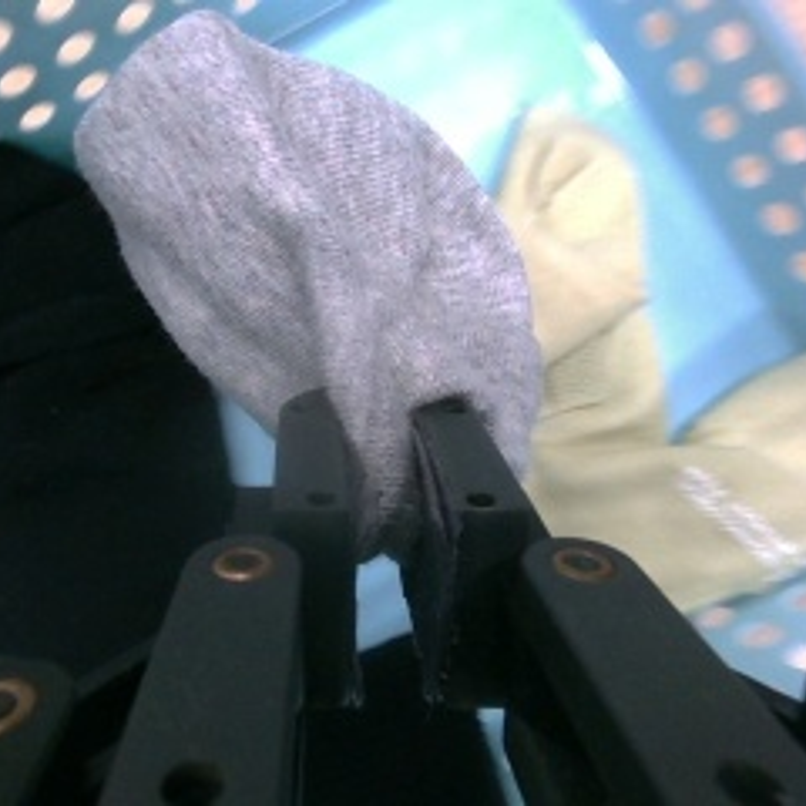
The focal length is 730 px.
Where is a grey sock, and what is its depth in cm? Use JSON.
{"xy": [324, 260], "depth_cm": 11.3}
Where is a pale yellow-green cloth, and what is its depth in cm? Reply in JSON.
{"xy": [723, 505], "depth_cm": 17.9}
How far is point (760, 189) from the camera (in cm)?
19.2
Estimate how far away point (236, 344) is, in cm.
12.8
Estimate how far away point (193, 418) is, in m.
0.18
